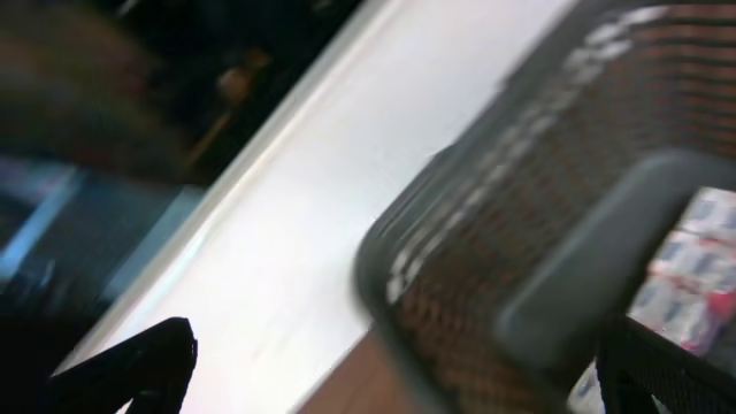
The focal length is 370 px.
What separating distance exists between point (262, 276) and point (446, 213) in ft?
1.005

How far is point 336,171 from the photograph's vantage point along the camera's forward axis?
0.532 metres

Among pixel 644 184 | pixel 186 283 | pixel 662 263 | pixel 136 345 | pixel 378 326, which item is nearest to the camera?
pixel 136 345

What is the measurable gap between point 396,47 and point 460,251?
27.5 cm

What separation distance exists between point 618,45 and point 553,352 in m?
0.360

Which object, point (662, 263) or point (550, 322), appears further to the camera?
point (550, 322)

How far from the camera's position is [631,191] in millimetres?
484

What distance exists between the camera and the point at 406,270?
40.1cm

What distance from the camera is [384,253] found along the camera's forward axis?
38.6 centimetres

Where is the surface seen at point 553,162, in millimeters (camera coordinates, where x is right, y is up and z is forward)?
(216, 53, 438)

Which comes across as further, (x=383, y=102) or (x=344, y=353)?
(x=344, y=353)

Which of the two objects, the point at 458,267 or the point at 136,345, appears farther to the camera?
the point at 458,267

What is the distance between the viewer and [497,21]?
522 millimetres

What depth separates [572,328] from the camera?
0.467m

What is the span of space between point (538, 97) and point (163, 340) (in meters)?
0.410

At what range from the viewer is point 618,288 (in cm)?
45.6

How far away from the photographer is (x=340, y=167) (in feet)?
1.742

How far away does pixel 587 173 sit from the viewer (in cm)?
46.2

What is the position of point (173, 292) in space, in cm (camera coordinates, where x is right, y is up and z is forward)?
(-28.0, -12.0, 52.5)

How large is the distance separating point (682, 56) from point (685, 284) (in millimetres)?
232

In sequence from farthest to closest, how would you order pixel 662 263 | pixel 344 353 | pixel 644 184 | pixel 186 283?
pixel 344 353 > pixel 186 283 > pixel 644 184 > pixel 662 263

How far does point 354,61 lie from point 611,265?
422 mm

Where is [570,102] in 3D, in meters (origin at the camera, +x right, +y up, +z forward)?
(0.219, 0.115, 0.406)
